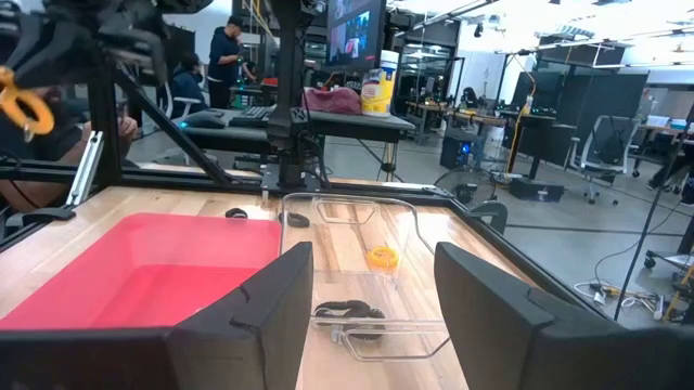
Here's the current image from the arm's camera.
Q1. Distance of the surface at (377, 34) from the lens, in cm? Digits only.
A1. 99.3

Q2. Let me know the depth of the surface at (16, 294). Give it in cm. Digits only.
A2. 36.8

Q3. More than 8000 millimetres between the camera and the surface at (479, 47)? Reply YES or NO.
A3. NO

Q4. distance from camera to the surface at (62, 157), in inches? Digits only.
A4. 47.0

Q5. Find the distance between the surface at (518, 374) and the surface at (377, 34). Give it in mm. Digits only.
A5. 1055

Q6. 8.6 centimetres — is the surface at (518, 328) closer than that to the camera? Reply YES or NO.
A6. YES

